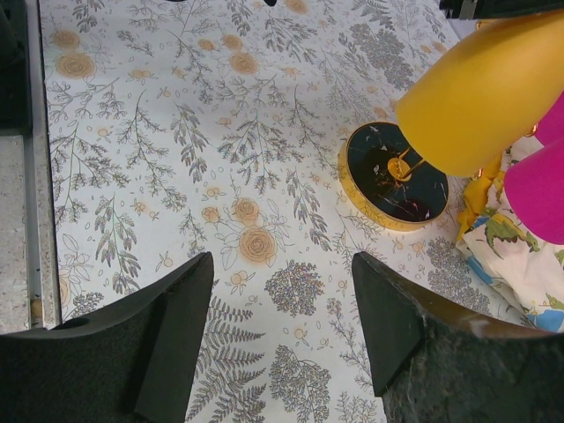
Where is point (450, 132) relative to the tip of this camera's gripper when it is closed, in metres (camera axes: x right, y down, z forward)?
(0.114, -0.075, 0.086)

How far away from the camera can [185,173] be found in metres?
0.371

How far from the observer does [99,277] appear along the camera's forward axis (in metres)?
0.303

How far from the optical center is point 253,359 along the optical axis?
0.313 metres

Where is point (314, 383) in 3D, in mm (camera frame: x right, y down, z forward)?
(27, 157, 320)

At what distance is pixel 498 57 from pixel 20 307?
0.385m

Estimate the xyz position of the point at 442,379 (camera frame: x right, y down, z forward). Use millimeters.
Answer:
(31, 32, 67)

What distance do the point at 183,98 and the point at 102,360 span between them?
400 mm

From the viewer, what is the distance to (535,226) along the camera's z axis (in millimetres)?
286

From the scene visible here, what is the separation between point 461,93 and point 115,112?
13.37 inches

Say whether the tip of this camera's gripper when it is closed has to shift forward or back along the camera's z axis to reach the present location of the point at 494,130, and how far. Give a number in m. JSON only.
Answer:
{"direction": "forward", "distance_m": 0.072}

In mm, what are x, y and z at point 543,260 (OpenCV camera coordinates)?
(325, 57, 429)

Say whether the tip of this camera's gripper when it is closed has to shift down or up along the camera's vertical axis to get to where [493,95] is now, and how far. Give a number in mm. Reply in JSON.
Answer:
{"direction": "up", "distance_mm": 92}

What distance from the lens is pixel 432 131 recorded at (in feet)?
0.800

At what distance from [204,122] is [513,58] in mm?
309

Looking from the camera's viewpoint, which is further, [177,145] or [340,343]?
[177,145]

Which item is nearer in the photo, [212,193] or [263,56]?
[212,193]

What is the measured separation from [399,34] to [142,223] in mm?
557

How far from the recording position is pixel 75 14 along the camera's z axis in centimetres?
41.6

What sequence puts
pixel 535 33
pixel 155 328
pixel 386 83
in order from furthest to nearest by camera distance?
pixel 386 83 > pixel 535 33 > pixel 155 328

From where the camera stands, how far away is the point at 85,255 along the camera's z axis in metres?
0.307

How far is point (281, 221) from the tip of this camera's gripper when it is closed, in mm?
233

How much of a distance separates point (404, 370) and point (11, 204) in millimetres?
355

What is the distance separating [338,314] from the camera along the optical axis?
357mm

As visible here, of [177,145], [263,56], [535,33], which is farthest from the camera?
[263,56]

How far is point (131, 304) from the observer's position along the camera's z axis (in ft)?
0.291
